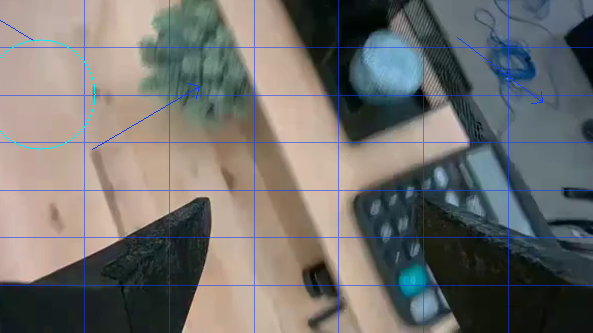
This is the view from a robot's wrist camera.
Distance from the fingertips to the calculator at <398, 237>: 0.19 m.
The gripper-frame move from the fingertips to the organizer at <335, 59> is 0.04 m to the right, 0.03 m up and 0.22 m forward.
